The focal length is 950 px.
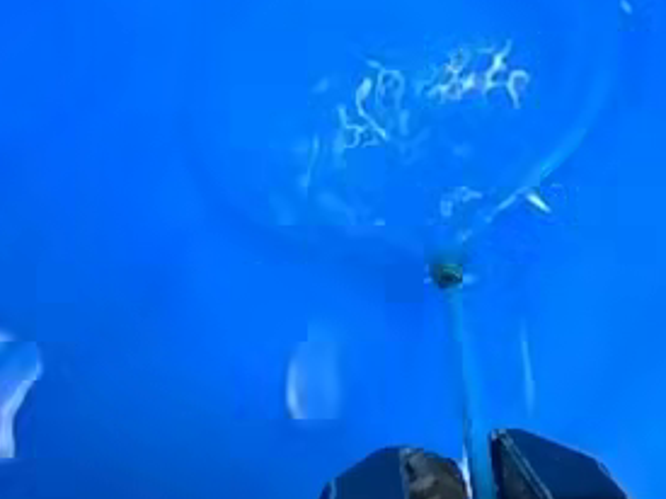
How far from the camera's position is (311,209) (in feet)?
0.471

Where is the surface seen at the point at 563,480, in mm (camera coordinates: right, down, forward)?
(18, 18, 73)

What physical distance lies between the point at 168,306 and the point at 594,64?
7.7 centimetres

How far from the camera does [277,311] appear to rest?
138mm

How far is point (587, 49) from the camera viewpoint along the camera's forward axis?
154 millimetres

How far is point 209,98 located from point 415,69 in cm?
3.2

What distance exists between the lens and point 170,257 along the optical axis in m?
0.142

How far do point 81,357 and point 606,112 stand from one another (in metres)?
0.089

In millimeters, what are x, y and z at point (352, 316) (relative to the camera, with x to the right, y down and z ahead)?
(3, 10, 138)

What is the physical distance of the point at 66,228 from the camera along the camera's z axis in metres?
0.144

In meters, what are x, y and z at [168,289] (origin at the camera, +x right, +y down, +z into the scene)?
(-0.024, 0.006, 0.140)

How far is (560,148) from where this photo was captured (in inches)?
5.82

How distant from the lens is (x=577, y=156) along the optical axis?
0.486 feet

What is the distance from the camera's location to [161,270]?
0.141m

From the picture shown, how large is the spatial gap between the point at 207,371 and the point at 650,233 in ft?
0.232

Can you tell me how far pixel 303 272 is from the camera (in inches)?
5.52
